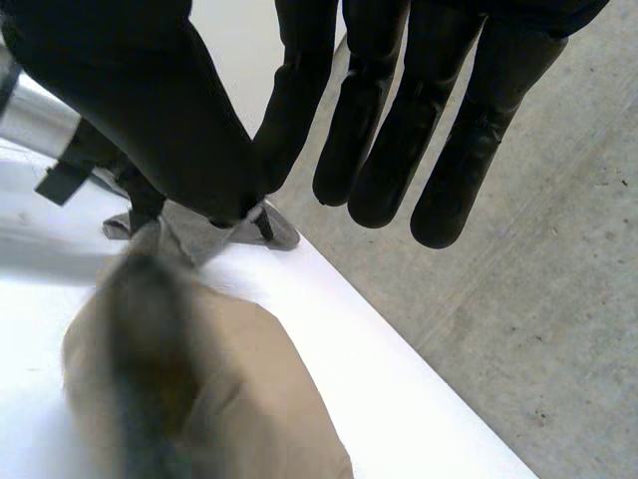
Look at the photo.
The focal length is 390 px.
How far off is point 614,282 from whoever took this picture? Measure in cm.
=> Roughly 56.7 centimeters from the viewpoint.
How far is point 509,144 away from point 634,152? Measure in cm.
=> Best guess: 17.2 centimeters.
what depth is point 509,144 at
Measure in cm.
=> Point 509,144 sits about 67.4 centimeters away.
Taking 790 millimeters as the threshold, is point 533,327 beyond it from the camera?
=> No
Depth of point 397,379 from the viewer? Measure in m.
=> I'd estimate 0.612 meters.
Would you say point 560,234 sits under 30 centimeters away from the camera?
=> No
